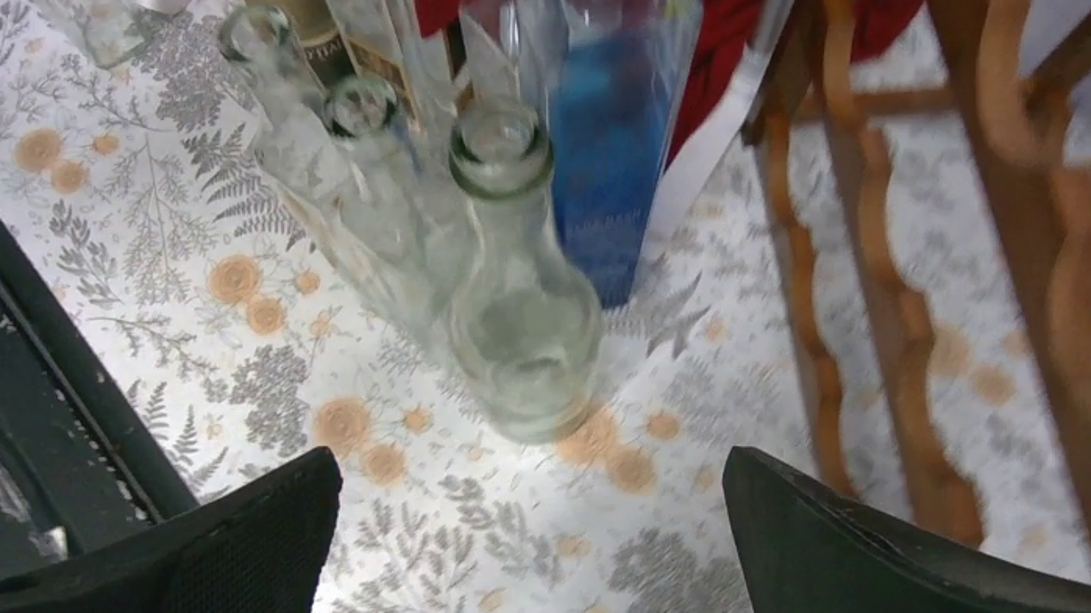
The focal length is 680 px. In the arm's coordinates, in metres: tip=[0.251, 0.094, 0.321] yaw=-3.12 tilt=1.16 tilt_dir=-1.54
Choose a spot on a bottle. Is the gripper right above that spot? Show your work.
Bottle: pixel (525, 308)
Going straight down, the gripper lands at: (557, 540)
Error right in the picture ~ -0.010 m
Error up in the picture ~ 0.088 m
Picture right, in the arm's axes = (cos(yaw), sin(yaw)) = (cos(-3.12), sin(-3.12)) = (-1.000, -0.022)
Picture up, in the arm's axes = (-sin(yaw), cos(yaw)) = (0.022, -1.000)
Move = error right * picture right + error up * picture up = -0.010 * (-1.000, -0.022) + 0.088 * (0.022, -1.000) = (0.012, -0.088) m
Target = tip + move = (0.251, 0.094) + (0.012, -0.088) = (0.263, 0.006) m
Length of the move = sqrt(0.012**2 + (-0.088)**2) = 0.089 m
Lined up (within 0.02 m)? 0.089 >= 0.02, so no
